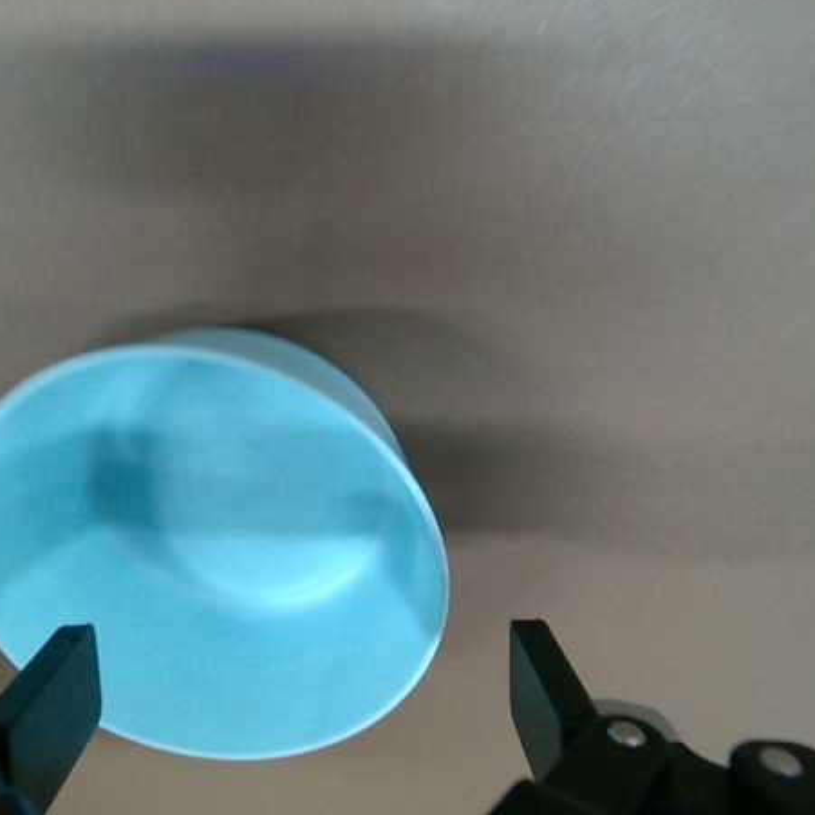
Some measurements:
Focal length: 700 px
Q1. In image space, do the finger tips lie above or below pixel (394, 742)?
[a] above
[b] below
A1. a

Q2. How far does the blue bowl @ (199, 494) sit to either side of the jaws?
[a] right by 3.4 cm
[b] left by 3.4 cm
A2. b

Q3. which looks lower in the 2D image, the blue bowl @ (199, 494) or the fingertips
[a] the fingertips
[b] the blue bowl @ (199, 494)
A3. a

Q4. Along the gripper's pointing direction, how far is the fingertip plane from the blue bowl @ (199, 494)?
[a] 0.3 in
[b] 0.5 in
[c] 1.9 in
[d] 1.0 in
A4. c

